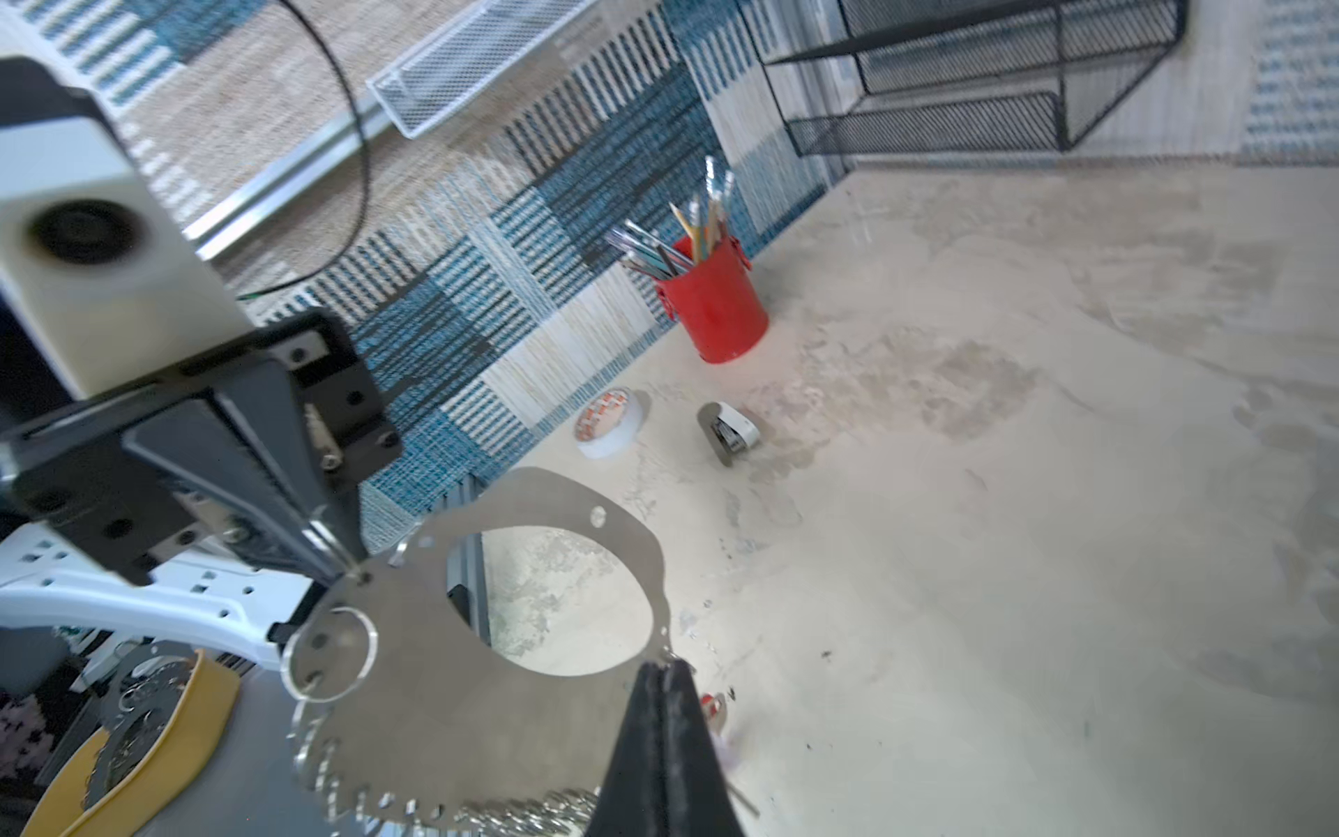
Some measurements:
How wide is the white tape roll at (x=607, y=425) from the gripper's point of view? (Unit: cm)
around 8.7cm
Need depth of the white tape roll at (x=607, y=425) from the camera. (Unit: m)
around 0.555m
